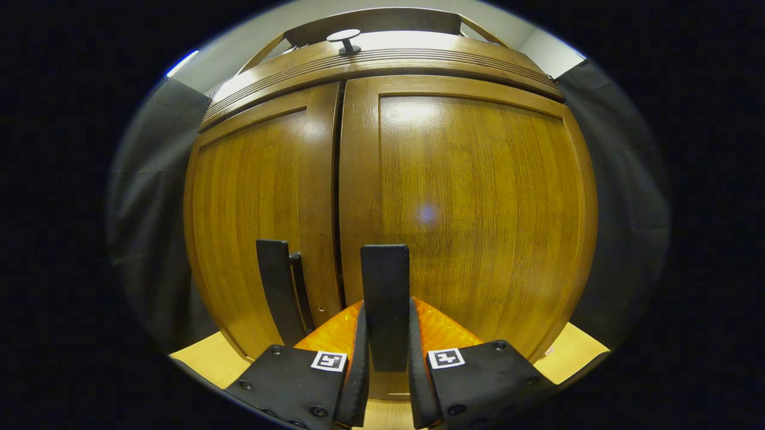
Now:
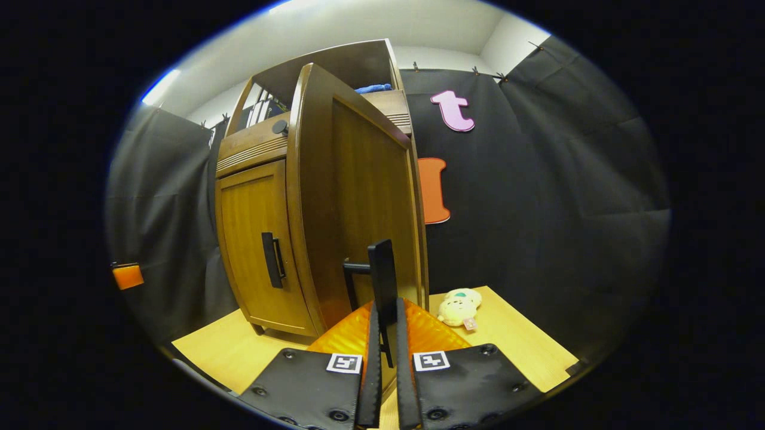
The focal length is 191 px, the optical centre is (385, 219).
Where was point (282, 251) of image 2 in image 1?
[311, 287]
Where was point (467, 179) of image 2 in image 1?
hidden
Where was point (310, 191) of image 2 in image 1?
moved
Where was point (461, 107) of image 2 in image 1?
hidden
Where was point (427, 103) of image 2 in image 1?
hidden
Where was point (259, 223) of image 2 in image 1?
[256, 215]
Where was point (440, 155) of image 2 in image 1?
hidden
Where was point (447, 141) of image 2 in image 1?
hidden
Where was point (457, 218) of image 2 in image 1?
hidden
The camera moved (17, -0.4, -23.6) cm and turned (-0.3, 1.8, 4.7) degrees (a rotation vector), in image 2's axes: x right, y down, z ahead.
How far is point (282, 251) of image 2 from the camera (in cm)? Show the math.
In image 1: (311, 287)
Lens distortion: too large to triangulate
Depth by eye ≈ 40.0 cm
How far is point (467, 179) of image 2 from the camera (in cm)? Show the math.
In image 1: hidden, so can't triangulate
Depth by eye ≈ 81.8 cm
